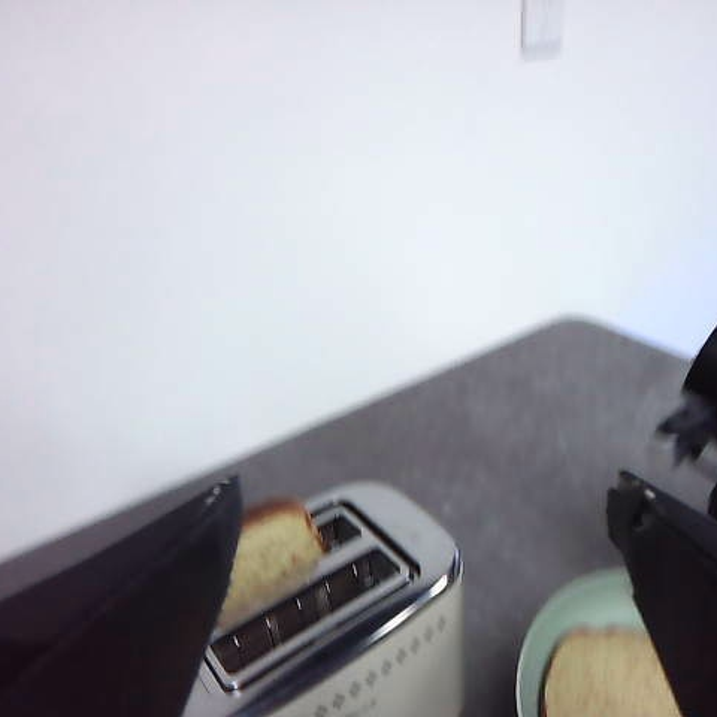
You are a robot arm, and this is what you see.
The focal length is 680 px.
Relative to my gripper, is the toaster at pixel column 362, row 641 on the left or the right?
Left
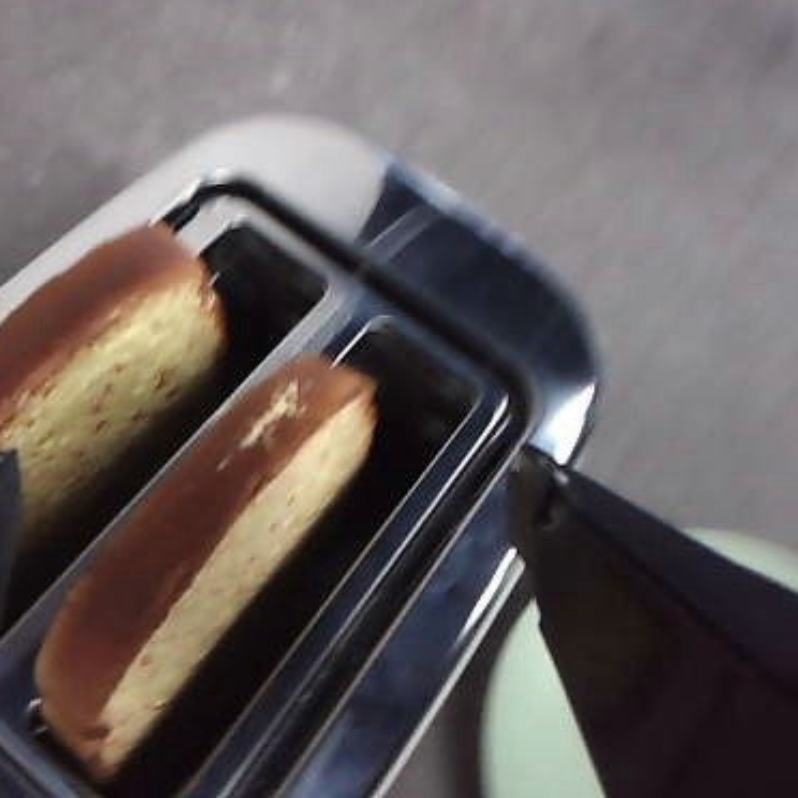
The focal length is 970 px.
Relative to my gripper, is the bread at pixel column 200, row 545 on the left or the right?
Left
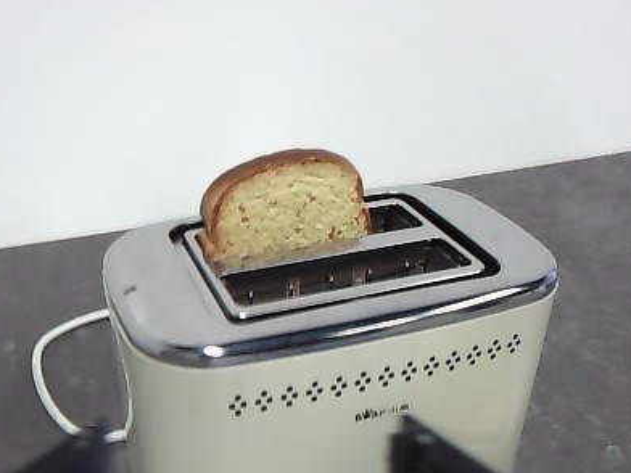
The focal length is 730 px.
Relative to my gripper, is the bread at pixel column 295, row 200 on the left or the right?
Right
